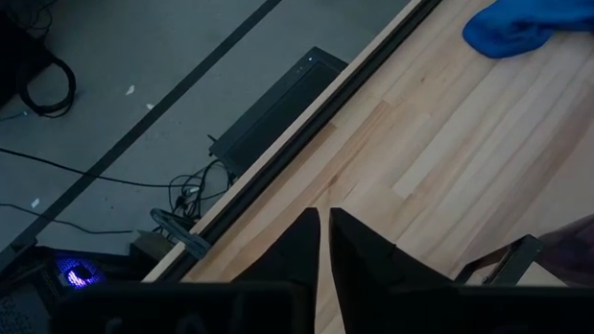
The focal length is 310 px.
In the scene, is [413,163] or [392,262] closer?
[392,262]

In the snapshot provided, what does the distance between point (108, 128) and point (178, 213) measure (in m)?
0.610

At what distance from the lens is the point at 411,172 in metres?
0.406

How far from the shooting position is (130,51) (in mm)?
1674

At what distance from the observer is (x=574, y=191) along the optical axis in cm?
37.0

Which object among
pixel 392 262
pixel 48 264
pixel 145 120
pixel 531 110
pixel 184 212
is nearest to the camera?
pixel 392 262

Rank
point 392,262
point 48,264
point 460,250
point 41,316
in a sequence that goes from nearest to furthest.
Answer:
1. point 392,262
2. point 460,250
3. point 41,316
4. point 48,264

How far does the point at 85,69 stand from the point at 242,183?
1723 millimetres

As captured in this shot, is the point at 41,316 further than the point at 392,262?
Yes

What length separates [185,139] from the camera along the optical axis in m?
1.458

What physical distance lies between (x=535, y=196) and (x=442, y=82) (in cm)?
19.1

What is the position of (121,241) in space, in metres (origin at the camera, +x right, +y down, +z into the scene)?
(-0.765, 0.325, 1.345)

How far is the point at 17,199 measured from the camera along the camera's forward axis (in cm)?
147.7

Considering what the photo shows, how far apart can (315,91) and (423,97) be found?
18.71 inches

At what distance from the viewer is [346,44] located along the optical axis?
1.503 m

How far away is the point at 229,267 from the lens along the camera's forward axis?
1.313 feet

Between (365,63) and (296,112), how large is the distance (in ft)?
1.377

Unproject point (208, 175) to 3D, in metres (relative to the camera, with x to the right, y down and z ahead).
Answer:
(-0.389, 0.037, 1.373)

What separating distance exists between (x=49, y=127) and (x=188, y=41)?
83.3 centimetres

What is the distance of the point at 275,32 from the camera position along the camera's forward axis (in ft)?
5.215

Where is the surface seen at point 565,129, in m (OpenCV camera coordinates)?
(0.348, -0.049, 0.395)

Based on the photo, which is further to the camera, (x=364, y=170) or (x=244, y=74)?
(x=244, y=74)

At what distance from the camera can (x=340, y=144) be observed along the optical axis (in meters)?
0.434
